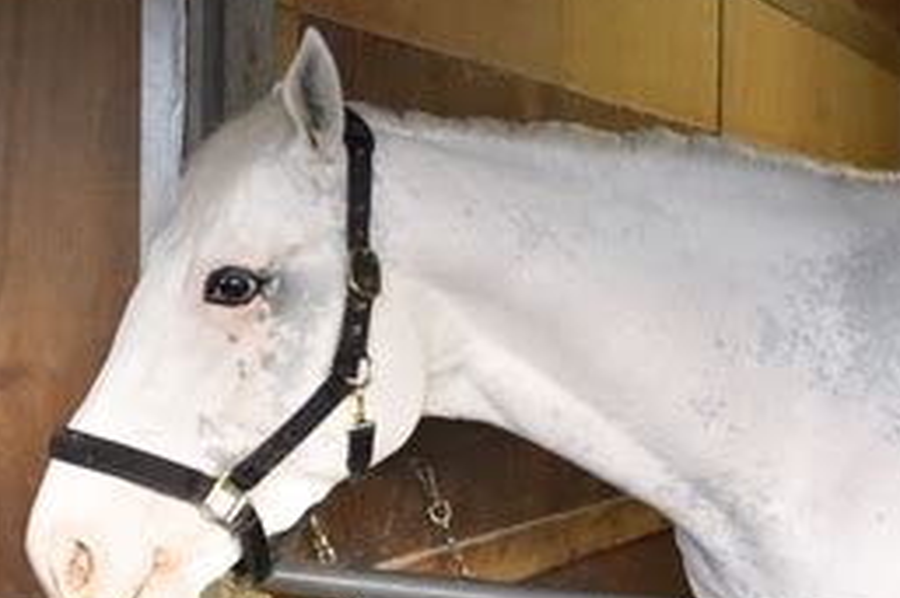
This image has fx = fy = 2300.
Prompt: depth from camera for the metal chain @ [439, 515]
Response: approx. 3.14 m

